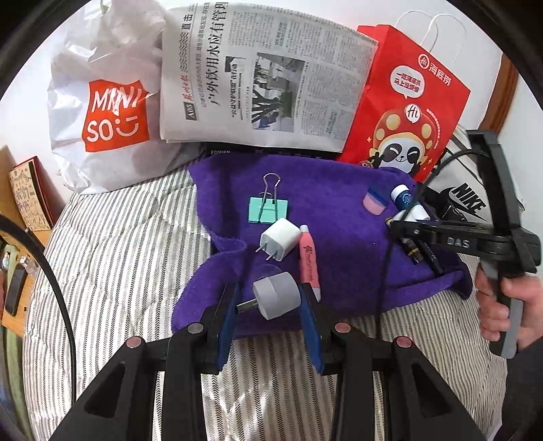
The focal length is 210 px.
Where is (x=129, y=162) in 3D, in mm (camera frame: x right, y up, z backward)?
(-168, 89, -201)

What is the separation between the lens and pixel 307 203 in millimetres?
262

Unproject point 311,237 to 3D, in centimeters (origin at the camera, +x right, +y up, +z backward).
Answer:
(4.5, -0.3, -21.3)

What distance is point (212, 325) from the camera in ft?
0.267

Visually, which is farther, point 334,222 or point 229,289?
point 334,222

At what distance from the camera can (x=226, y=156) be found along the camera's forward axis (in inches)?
9.74

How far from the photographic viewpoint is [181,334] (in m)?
0.072

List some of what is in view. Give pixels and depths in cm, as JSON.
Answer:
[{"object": "purple towel", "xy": [339, 190], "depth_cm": 29.3}, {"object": "striped bed", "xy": [112, 244], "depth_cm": 18.5}, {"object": "grey round plug adapter", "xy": [277, 299], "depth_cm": 10.5}]

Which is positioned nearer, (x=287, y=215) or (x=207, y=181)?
(x=207, y=181)

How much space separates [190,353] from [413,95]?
15.57 inches

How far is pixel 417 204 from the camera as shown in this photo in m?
0.263

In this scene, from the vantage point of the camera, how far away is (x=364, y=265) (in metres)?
0.216

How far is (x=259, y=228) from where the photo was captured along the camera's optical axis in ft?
0.731

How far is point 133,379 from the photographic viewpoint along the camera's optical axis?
4.5cm

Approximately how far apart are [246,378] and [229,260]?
0.098m

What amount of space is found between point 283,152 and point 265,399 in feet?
0.928

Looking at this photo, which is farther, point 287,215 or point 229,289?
point 287,215

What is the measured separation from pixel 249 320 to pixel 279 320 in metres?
0.024
